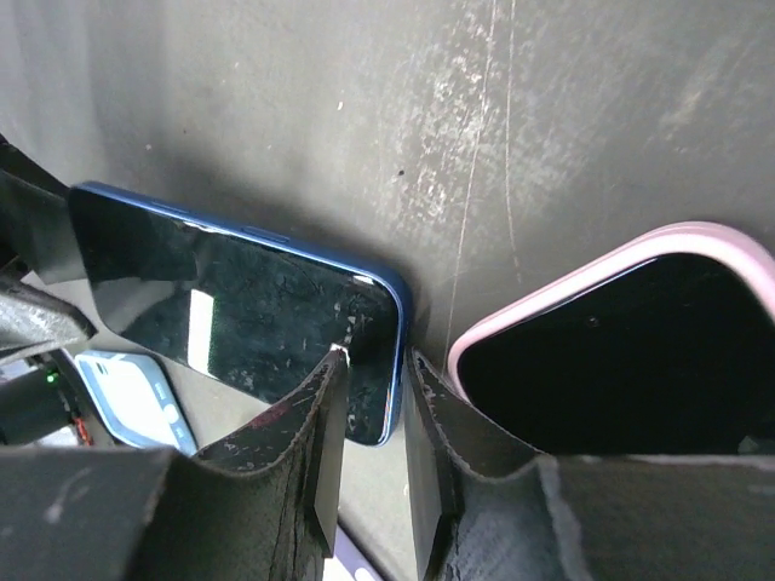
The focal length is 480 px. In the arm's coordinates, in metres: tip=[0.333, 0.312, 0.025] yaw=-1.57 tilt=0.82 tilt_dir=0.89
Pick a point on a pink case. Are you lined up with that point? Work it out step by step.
Pink case: at (719, 242)
Going straight down, the gripper lands at: (375, 358)
Offset right in the image ≈ 0.079 m
Offset up in the image ≈ 0.055 m
Image right, in the arm's axes = (cos(yaw), sin(yaw)) = (cos(-1.57), sin(-1.57)) = (0.001, -1.000)
Image up, in the arm's axes = (-sin(yaw), cos(yaw)) = (1.000, 0.001)
Move = offset right × image right + offset up × image up = 0.079 × (0.001, -1.000) + 0.055 × (1.000, 0.001) = (0.055, -0.079) m
Target = tip + move = (0.333, 0.312) + (0.055, -0.079) = (0.388, 0.233) m
Length of the move = √(0.055² + (-0.079)²) = 0.096 m
Lined up (within 0.02 m)? 0.096 ≥ 0.02, so no
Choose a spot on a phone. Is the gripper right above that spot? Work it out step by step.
Phone: at (246, 305)
Going straight down, the gripper lands at: (375, 358)
Offset right in the image ≈ -0.053 m
Offset up in the image ≈ 0.007 m
Image right, in the arm's axes = (cos(yaw), sin(yaw)) = (cos(-1.57), sin(-1.57)) = (0.001, -1.000)
Image up, in the arm's axes = (-sin(yaw), cos(yaw)) = (1.000, 0.001)
Move = offset right × image right + offset up × image up = -0.053 × (0.001, -1.000) + 0.007 × (1.000, 0.001) = (0.007, 0.053) m
Target = tip + move = (0.333, 0.312) + (0.007, 0.053) = (0.340, 0.365) m
Length of the move = √(0.007² + 0.053²) = 0.053 m
Lined up (within 0.02 m)? 0.053 ≥ 0.02, so no
